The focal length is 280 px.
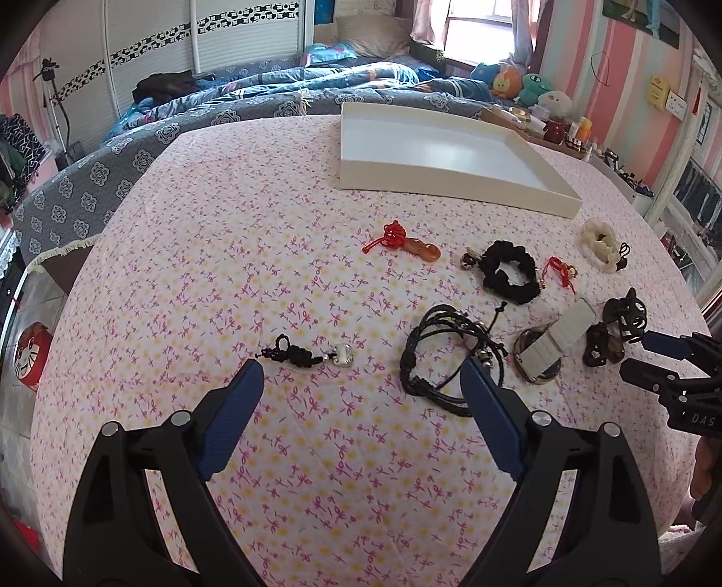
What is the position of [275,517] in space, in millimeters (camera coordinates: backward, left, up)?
(-104, 44, -120)

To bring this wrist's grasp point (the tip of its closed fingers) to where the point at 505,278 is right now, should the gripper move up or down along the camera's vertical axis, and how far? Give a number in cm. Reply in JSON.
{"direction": "up", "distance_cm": 4.2}

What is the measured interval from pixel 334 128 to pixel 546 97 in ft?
3.735

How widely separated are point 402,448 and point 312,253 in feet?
0.511

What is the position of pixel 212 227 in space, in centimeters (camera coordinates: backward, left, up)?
(-22.8, 13.6, 5.6)

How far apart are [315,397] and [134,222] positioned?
28.0cm

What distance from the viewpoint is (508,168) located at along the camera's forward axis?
1.197ft

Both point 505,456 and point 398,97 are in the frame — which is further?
point 398,97

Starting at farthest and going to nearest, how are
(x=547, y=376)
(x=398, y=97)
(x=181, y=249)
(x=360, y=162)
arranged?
(x=398, y=97) → (x=360, y=162) → (x=181, y=249) → (x=547, y=376)

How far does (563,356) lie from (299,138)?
0.415 metres

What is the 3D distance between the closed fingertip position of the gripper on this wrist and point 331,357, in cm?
4.0

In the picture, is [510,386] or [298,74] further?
[298,74]

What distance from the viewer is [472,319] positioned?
19.2 centimetres

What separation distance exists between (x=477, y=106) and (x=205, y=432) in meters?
1.018

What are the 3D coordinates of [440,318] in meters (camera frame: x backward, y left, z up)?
(-0.185, -0.055, -0.021)

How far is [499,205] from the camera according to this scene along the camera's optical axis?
0.960ft

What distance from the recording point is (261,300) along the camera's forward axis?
0.187 metres

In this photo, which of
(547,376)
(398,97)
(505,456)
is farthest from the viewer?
(398,97)

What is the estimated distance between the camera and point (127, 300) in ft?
0.568

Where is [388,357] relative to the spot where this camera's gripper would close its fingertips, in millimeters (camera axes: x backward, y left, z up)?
(-39, -17, -9)

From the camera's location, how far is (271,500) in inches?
4.33

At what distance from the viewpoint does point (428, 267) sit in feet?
0.719

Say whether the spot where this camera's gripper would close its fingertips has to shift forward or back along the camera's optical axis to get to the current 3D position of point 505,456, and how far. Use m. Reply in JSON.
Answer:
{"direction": "back", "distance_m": 0.066}

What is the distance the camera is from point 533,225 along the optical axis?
0.911ft

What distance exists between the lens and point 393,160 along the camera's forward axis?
0.324 metres

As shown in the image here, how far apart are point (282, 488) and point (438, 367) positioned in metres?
0.118
